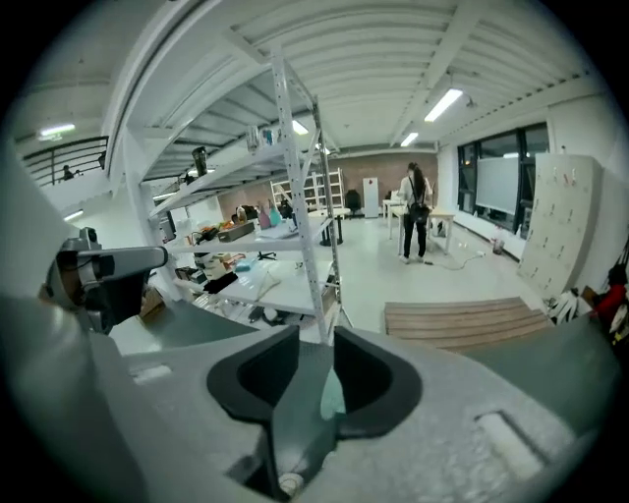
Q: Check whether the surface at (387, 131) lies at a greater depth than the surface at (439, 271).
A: Yes
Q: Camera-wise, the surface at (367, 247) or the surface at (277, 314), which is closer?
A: surface at (277, 314)
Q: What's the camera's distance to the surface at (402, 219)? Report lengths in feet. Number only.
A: 7.2
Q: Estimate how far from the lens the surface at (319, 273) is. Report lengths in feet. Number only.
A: 3.8
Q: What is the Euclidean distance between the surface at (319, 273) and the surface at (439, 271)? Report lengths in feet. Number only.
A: 6.3
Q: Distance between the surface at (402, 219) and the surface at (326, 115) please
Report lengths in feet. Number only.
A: 8.5
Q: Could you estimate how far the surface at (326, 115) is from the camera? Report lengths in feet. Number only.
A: 7.9
